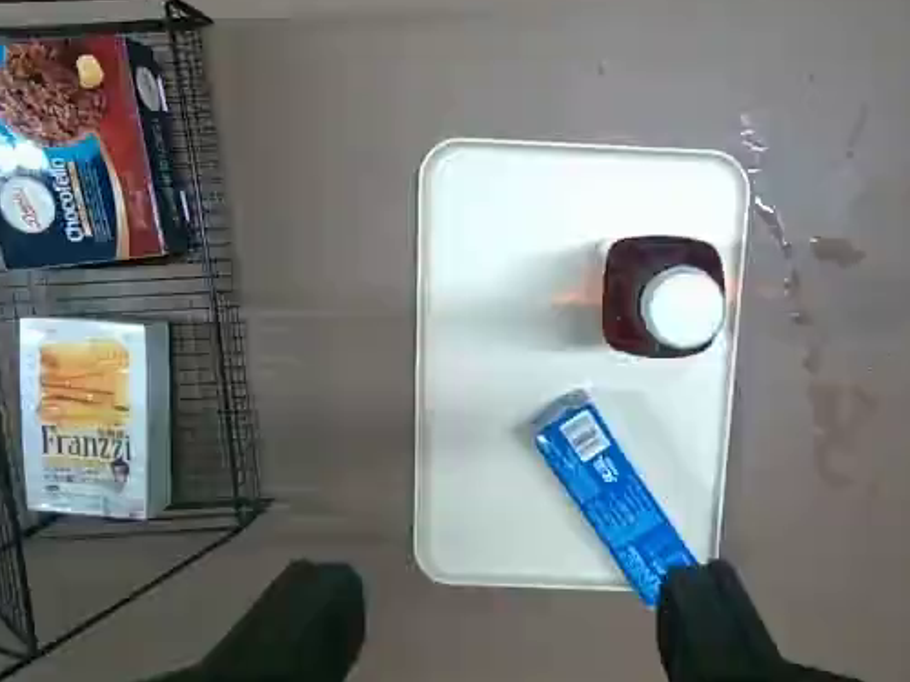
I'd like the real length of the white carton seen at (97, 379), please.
6.1 inches
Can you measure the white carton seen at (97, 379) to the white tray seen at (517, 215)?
13.8 inches
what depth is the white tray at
22.5 inches
